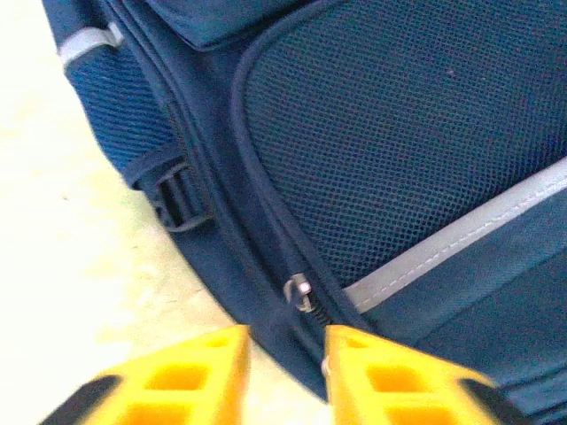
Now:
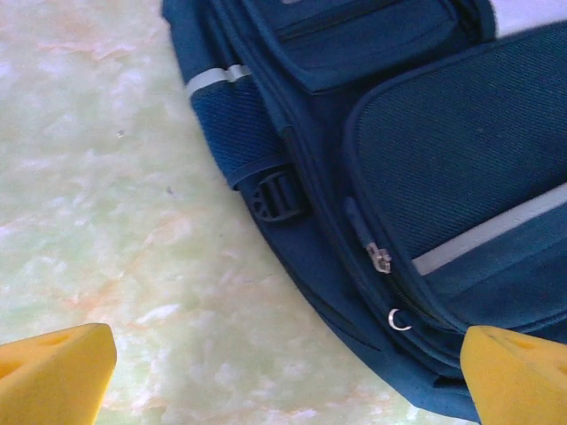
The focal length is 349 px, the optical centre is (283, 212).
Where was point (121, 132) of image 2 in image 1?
[0, 128]
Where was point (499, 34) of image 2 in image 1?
out of view
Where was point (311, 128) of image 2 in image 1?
[200, 100]
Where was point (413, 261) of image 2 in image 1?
[345, 291]
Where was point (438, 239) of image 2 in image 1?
[387, 251]
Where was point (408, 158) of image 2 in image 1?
[337, 131]
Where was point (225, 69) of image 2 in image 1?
[103, 28]
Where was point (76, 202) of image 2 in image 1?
out of view
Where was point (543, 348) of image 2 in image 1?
on the gripper
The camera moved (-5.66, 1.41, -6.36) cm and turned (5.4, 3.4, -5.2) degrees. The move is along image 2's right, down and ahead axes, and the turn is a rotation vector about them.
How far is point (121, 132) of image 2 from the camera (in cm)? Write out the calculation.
Match in image 1: (0, 128)
Lens distortion: small
Without the rotation = (0, 128) rotated by (-5.4, -3.4, 5.2) degrees = (-21, 132)
Parallax in x = -21 - 121 = -142 px
Pixels from centre = -21 - 283 = -304 px
Depth = (focal length × move right - pixels from centre × move ahead) / parallax = (349 × (-5.66) - (-304) × (-6.36)) / (-142) = (-1975.34 - 1933.44) / (-142) = -3908.78 / (-142) = 27.5 cm
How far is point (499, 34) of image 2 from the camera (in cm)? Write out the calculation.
Match in image 1: out of view, so can't triangulate
Estimated depth ≈ 22.4 cm
